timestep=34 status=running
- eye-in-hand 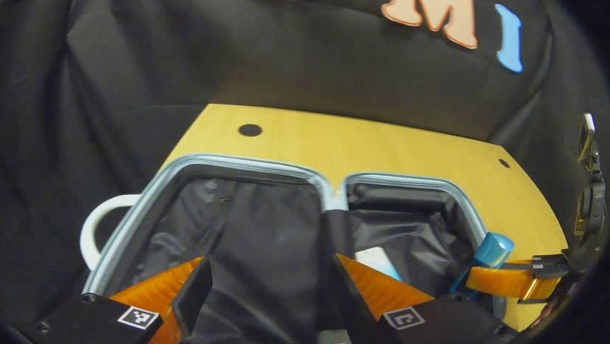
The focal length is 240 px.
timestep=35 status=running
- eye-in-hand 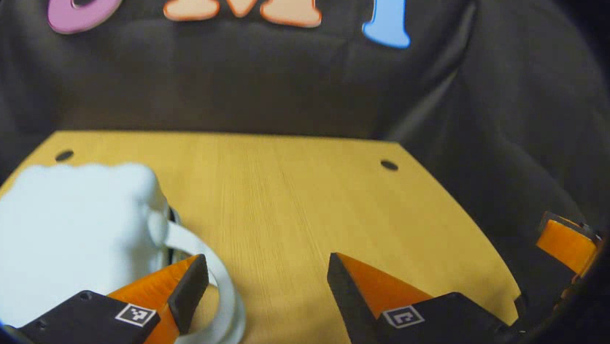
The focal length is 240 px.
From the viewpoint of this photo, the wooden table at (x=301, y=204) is 40.7 centimetres away.
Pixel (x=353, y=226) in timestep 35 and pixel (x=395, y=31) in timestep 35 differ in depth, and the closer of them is pixel (x=353, y=226) in timestep 35.
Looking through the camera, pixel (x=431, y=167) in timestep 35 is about 71.9 centimetres away.
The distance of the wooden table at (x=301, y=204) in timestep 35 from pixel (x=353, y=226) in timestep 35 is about 10.1 centimetres.
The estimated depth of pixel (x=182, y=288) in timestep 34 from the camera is 9.0 centimetres.
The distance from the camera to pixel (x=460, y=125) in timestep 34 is 66.1 centimetres.
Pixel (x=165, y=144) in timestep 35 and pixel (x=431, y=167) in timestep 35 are 80.1 centimetres apart.
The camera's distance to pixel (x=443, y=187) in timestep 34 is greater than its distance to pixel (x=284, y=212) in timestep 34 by 5.1 centimetres.
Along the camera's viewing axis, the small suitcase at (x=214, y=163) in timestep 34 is 30.5 centimetres out.
